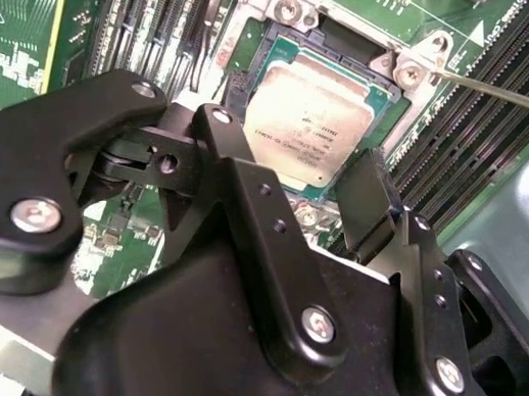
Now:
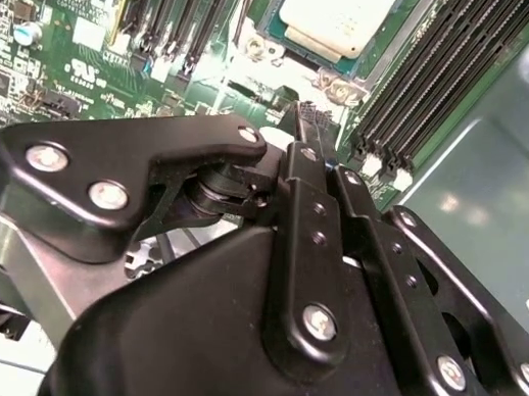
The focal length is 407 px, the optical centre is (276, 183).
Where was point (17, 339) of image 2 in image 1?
out of view
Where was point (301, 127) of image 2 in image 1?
hidden
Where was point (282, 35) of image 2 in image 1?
hidden
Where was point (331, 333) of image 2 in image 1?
on the gripper
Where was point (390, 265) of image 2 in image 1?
on the gripper
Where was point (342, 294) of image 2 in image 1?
on the gripper
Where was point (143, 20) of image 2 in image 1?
hidden
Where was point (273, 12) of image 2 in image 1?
hidden
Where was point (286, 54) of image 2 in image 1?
hidden
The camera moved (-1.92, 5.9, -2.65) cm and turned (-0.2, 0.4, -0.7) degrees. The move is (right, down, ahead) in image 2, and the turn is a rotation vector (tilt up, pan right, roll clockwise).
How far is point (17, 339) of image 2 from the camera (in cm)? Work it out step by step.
Same point in image 1: out of view, so can't triangulate
Estimated depth ≈ 20.4 cm
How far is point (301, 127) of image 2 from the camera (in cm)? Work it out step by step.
Same point in image 1: hidden, so can't triangulate
Estimated depth ≈ 15.4 cm
